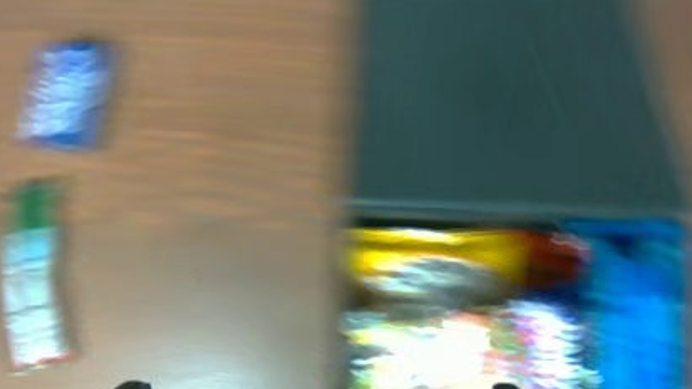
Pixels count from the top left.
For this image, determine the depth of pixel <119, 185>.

about 40.5 cm

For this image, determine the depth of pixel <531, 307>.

about 33.2 cm

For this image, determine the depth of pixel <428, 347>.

about 32.6 cm

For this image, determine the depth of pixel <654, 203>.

about 31.5 cm

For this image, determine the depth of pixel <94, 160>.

about 40.7 cm

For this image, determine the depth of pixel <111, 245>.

about 40.0 cm

